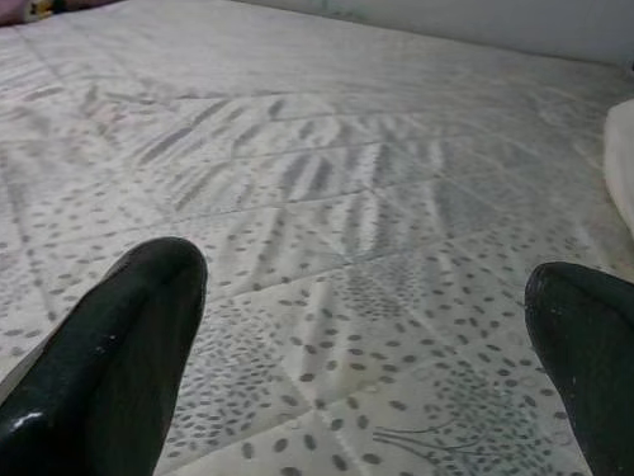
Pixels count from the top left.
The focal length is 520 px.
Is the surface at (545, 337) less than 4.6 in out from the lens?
yes

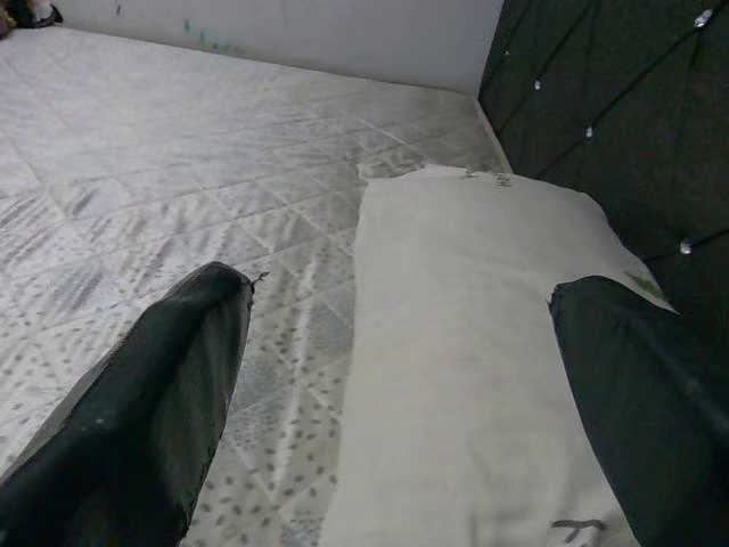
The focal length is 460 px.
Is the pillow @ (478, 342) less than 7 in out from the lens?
no

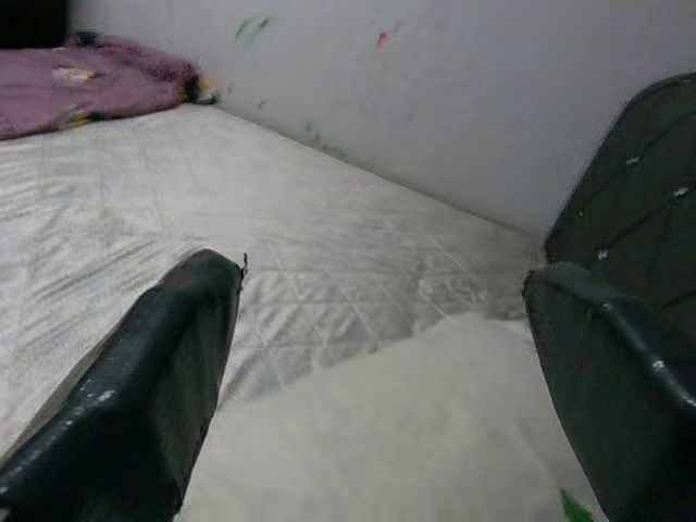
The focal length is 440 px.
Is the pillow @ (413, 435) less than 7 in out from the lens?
no

